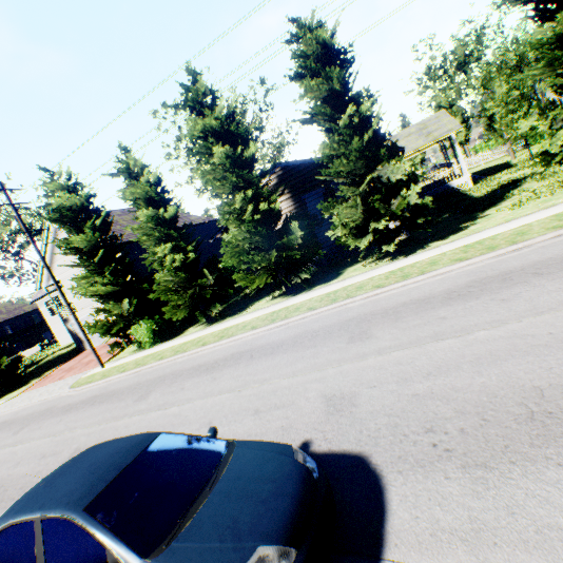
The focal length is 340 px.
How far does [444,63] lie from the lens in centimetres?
5539

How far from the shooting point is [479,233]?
1246 centimetres

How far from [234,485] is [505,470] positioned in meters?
2.91

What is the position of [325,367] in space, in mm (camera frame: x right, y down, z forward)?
(1027, 1982, 7866)

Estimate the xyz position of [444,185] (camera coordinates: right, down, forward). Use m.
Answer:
(12.70, -7.54, 25.81)

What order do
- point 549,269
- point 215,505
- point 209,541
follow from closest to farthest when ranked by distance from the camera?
1. point 209,541
2. point 215,505
3. point 549,269

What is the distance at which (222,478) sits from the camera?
3.83m

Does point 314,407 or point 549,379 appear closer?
point 549,379

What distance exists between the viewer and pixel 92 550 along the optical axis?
3.33m

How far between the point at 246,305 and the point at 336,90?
12.2 metres

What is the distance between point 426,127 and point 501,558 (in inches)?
1209

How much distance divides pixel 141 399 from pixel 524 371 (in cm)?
1119

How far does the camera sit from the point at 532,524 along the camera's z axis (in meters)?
3.04

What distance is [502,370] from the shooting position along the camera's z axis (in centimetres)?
510

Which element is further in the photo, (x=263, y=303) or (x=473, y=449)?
(x=263, y=303)

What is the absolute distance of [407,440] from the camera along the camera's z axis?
4643 millimetres

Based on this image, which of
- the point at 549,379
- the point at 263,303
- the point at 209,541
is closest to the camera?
the point at 209,541

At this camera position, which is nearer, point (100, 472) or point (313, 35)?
point (100, 472)

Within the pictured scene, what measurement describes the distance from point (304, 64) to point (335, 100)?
1.89 meters

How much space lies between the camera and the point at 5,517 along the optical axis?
4.03m

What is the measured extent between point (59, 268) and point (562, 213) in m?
34.1

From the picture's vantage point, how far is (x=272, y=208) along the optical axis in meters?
15.9

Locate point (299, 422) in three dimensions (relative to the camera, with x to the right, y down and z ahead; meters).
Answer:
(0.35, 2.57, 6.24)
